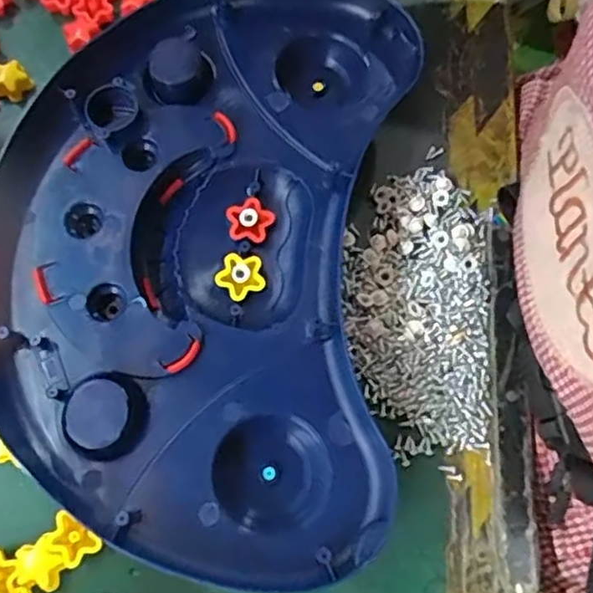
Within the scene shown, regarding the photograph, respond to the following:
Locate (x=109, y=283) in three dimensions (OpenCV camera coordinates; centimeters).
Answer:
(-10.1, -0.7, 33.9)

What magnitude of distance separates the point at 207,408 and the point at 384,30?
0.250 meters

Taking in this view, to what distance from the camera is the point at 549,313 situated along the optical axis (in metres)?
0.302

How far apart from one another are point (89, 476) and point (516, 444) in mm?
222

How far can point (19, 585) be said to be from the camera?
1.032 feet

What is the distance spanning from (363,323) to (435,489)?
0.312 ft

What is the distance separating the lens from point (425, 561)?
0.343 m

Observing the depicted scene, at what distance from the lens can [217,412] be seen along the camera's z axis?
324 mm

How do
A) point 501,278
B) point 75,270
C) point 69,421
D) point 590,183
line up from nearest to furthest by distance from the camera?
point 590,183
point 69,421
point 75,270
point 501,278

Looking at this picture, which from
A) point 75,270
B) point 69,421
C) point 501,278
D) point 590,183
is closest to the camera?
point 590,183

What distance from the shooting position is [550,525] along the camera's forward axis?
36.3 cm

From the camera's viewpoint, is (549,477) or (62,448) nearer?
(62,448)

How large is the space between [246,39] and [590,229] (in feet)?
0.776

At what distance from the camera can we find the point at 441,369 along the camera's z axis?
0.363 meters

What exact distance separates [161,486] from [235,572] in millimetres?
52

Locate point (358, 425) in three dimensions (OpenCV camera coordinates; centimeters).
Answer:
(3.0, 6.4, 32.7)

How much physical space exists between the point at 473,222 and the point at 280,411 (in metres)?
0.169

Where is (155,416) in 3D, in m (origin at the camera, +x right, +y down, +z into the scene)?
(-0.071, 0.060, 0.323)

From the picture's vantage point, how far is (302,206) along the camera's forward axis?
1.197 ft

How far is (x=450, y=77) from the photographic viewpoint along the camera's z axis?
429 mm

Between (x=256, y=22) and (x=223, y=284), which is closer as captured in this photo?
(x=223, y=284)

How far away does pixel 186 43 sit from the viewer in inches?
15.08
